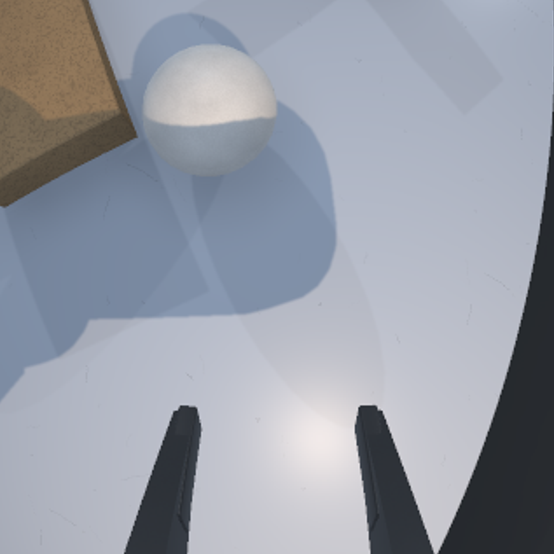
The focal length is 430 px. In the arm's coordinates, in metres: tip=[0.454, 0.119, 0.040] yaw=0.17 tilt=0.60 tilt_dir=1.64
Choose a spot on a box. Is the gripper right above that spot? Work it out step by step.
Box: pixel (30, 76)
Going straight down, the gripper lands at: (263, 358)
Offset right in the picture ≈ -0.128 m
Offset up in the picture ≈ 0.151 m
Picture right, in the arm's axes = (cos(yaw), sin(yaw)) = (cos(0.17), sin(0.17)) = (0.986, 0.169)
Picture up, in the arm's axes = (-sin(yaw), cos(yaw)) = (-0.169, 0.986)
Move = offset right · picture right + offset up · picture up = -0.128 · (0.986, 0.169) + 0.151 · (-0.169, 0.986) = (-0.152, 0.127) m
New position = tip + move = (0.454, 0.119) + (-0.152, 0.127) = (0.302, 0.246) m
Distance to move = √((-0.152)² + 0.127²) = 0.198 m
Lined up (within 0.02 m)? 0.198 ≥ 0.02, so no
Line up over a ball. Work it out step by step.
Ball: pixel (208, 110)
Going straight down, the gripper lands at: (263, 358)
Offset right in the picture ≈ -0.025 m
Offset up in the picture ≈ 0.113 m
Picture right, in the arm's axes = (cos(yaw), sin(yaw)) = (cos(0.17), sin(0.17)) = (0.986, 0.169)
Picture up, in the arm's axes = (-sin(yaw), cos(yaw)) = (-0.169, 0.986)
Move = offset right · picture right + offset up · picture up = -0.025 · (0.986, 0.169) + 0.113 · (-0.169, 0.986) = (-0.044, 0.107) m
New position = tip + move = (0.454, 0.119) + (-0.044, 0.107) = (0.410, 0.226) m
Distance to move = √((-0.044)² + 0.107²) = 0.116 m
Lined up to begin with (within 0.02 m)? 0.116 ≥ 0.02, so no
